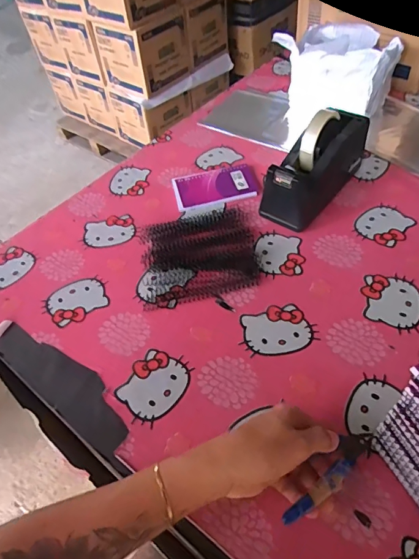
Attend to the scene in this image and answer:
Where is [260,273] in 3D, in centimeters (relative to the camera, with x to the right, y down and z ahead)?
(7.1, -0.8, 58.0)

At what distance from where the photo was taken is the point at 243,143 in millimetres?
813

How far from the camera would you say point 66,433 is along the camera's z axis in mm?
459

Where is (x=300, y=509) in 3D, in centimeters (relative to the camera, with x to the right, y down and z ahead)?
(7.8, 19.5, 35.4)

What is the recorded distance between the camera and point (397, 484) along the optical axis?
39.7 centimetres

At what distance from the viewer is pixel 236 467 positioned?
337 millimetres

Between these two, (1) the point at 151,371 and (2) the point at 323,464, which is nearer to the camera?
(2) the point at 323,464

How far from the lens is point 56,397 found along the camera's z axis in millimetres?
482

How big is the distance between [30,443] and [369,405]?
1202 mm

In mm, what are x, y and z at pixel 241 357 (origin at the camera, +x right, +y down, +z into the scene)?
(38, 93, 499)

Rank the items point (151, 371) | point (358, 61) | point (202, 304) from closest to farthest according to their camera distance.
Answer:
point (151, 371), point (202, 304), point (358, 61)

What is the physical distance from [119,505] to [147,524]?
28 mm

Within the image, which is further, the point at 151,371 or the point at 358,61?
the point at 358,61

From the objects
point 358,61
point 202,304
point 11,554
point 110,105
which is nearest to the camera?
point 11,554

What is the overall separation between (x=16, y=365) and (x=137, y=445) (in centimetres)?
19.1

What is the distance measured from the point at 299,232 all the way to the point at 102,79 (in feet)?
6.63

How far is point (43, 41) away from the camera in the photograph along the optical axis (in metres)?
2.41

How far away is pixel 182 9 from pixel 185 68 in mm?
256

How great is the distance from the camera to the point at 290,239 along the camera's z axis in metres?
0.62

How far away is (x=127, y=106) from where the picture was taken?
222.2cm

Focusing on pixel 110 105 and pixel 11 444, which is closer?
pixel 11 444

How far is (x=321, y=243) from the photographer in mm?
607

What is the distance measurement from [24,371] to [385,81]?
0.79 metres
